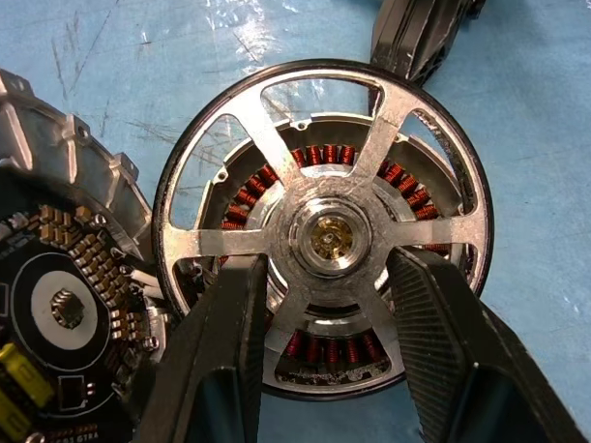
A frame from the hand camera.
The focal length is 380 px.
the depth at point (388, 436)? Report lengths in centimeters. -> roughly 12.4 cm
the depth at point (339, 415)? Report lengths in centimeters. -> roughly 12.5 cm
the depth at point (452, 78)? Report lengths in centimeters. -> roughly 17.6 cm
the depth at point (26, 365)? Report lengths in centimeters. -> roughly 6.8 cm
